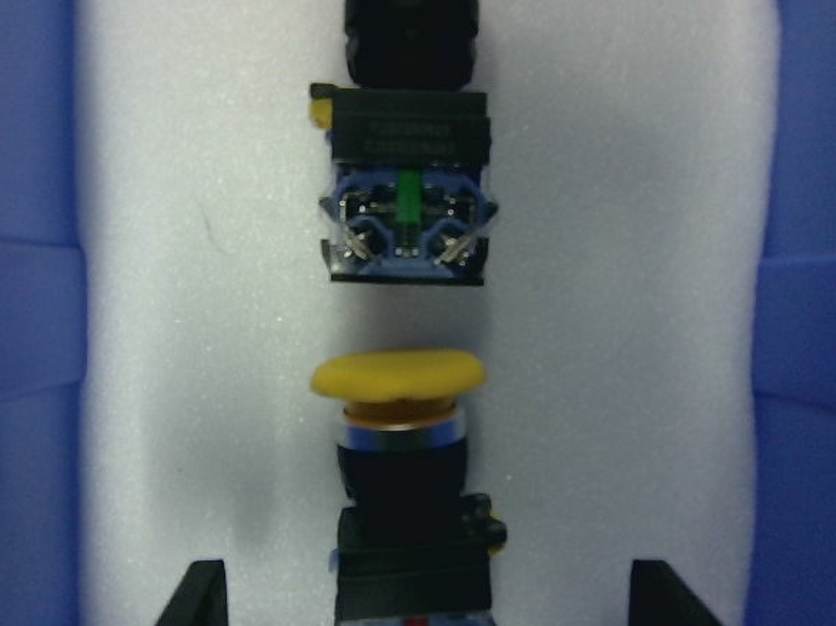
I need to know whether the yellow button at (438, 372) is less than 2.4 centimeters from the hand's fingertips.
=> No
